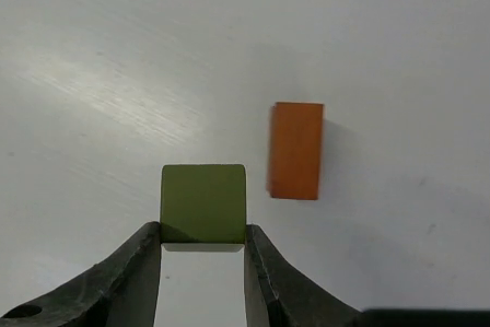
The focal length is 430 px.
Input: If a sideways scanning beam hits the olive green block near <203, 202> after the orange block near <296, 150>, is it travelling toward the right or left?
a. left
b. right
Output: a. left
Input: If a person described the orange block near <296, 150> as being to the left of the olive green block near <203, 202> here, did they make an error?
a. no
b. yes
Output: b. yes
